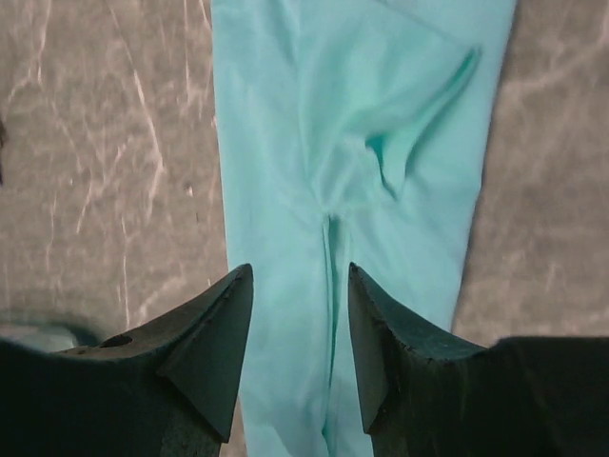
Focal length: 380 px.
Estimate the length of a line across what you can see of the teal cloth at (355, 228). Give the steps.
Real size ≈ 22.8 cm
Edge pixels: (225, 228), (469, 228)
Size in pixels = 469 - 225 = 244 px
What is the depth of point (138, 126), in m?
0.384
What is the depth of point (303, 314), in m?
0.380
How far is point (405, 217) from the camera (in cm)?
31.0
